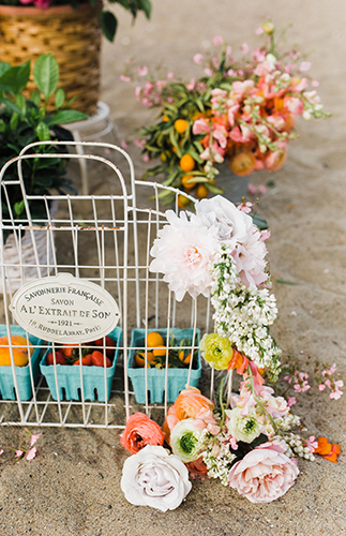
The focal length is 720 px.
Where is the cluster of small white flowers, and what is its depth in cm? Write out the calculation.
Location: (243, 314)
Edge pixels: (216, 259), (272, 368)
Size in the image = sqrt((272 - 216)^2 + (368 - 259)^2) = 123 px
Physical size: about 15.0 cm
Distance = focal length * physical size / size in the image = 720 * 15.0 / 123 = 87.8 cm
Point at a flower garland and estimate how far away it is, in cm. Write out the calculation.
Location: (235, 344)
Edge pixels: (224, 198), (224, 484)
Size in the image = 484 - 198 = 286 px
Physical size: about 38.0 cm
Distance = focal length * physical size / size in the image = 720 * 38.0 / 286 = 95.7 cm
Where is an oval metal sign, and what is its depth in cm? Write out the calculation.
Location: (64, 309)
Edge pixels: (11, 303), (119, 315)
Size in the image = sqrt((119 - 11)^2 + (315 - 303)^2) = 109 px
Physical size: about 14.8 cm
Distance = focal length * physical size / size in the image = 720 * 14.8 / 109 = 97.8 cm
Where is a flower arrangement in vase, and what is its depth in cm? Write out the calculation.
Location: (226, 115)
Edge pixels: (145, 158), (310, 65)
Size in the image = sqrt((310 - 145)^2 + (158 - 65)^2) = 189 px
Physical size: about 38.5 cm
Distance = focal length * physical size / size in the image = 720 * 38.5 / 189 = 146.7 cm
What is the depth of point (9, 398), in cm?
112.9
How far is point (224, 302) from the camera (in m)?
0.878
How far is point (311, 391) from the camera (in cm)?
117.4
